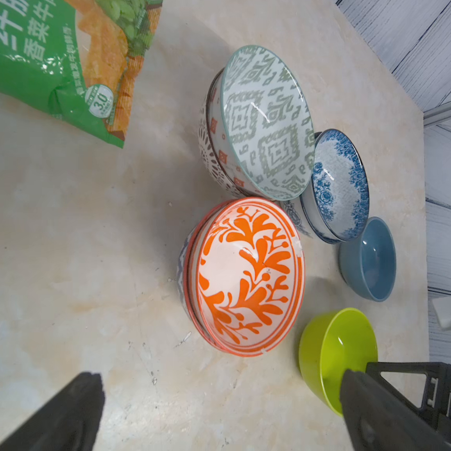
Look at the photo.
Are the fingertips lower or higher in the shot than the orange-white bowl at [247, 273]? lower
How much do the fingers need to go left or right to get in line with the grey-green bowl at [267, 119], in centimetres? right 5.7 cm
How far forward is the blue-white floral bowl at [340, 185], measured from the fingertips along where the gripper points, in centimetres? 25.1 cm
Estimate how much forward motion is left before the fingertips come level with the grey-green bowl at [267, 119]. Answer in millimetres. 221 mm
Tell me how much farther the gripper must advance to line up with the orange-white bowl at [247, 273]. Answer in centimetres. 14.0 cm
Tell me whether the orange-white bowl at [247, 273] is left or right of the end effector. right
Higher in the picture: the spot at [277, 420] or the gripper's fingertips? the gripper's fingertips
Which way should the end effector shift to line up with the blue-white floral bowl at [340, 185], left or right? right
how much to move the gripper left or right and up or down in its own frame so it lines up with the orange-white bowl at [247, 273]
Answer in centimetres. right 3.3 cm, then down 5.9 cm
